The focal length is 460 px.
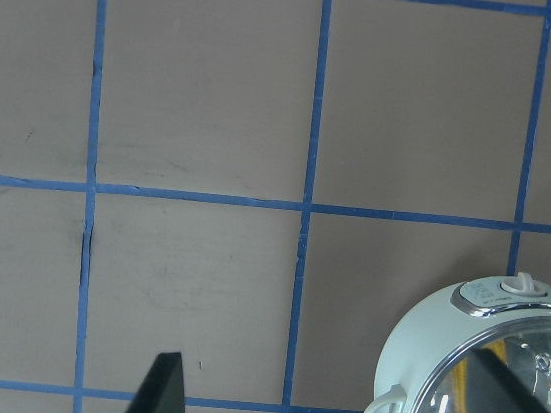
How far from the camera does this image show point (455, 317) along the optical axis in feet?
1.428

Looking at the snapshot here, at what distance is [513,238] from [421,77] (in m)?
0.211

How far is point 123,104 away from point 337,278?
12.07 inches

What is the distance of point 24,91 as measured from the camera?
50.5 cm

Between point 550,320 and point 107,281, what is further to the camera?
point 107,281

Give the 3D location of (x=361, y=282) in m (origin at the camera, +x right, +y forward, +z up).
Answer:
(0.098, 0.529, -0.087)

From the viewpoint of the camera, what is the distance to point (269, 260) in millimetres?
527

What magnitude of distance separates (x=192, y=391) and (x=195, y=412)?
0.085 feet

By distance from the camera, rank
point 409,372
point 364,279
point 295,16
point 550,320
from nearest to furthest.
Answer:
point 550,320, point 409,372, point 295,16, point 364,279

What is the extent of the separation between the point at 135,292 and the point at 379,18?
40.7 centimetres

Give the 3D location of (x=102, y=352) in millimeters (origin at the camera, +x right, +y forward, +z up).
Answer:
(-199, 541, -168)

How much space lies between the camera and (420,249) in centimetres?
52.3

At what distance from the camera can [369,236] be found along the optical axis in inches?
20.57

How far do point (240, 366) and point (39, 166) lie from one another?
31.9cm

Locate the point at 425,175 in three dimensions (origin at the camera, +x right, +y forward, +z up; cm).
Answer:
(16.8, 51.3, 3.5)

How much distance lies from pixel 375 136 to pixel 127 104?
0.901 ft

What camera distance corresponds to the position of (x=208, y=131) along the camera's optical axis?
0.510 m

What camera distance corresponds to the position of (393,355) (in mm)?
478

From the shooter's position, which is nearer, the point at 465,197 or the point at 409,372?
the point at 409,372

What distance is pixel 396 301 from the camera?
0.531m

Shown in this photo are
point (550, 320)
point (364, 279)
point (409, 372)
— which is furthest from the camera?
point (364, 279)

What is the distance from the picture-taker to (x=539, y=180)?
0.513m

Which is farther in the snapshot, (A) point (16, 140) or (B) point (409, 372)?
(A) point (16, 140)
